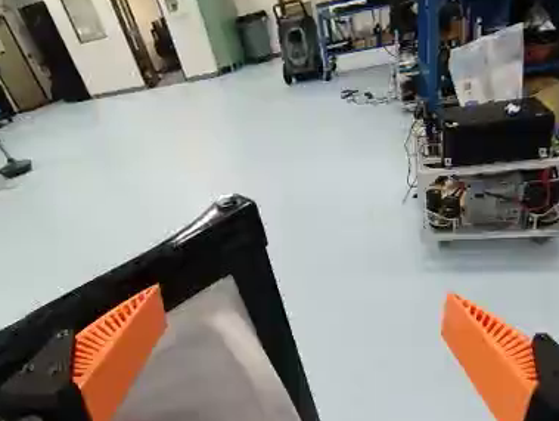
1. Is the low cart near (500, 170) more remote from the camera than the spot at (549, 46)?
nope
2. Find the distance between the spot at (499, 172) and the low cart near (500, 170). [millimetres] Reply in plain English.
Taking depth into account, the spot at (499, 172) and the low cart near (500, 170) are 6 millimetres apart.
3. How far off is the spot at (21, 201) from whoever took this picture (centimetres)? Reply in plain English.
The camera sees the spot at (21, 201) at a depth of 299.5 centimetres.
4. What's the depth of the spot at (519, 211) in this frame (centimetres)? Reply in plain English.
In this image, the depth of the spot at (519, 211) is roughly 117.3 centimetres.
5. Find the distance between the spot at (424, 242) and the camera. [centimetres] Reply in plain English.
From where the picture was taken, the spot at (424, 242) is about 137.1 centimetres away.
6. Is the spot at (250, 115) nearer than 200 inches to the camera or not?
yep
